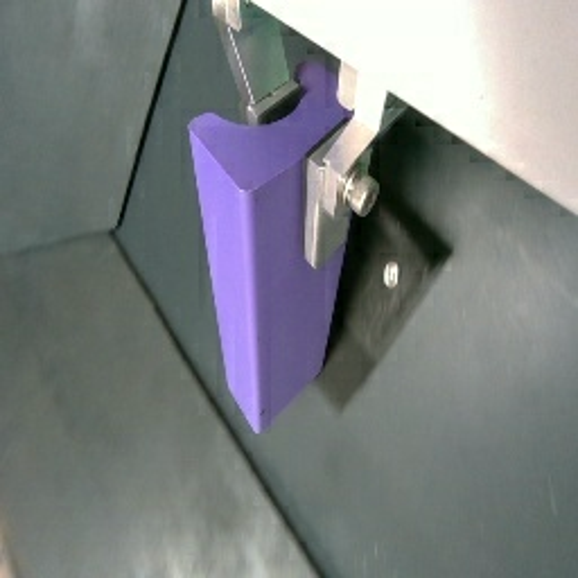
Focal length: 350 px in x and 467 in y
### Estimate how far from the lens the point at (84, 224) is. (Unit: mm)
approx. 408 millimeters

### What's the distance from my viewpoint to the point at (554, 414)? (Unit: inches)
approx. 8.0 inches

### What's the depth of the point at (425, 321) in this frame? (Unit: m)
approx. 0.238 meters

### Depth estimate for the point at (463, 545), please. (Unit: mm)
approx. 240 millimeters

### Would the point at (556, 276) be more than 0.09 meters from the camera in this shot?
yes

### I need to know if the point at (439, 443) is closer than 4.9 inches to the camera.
no

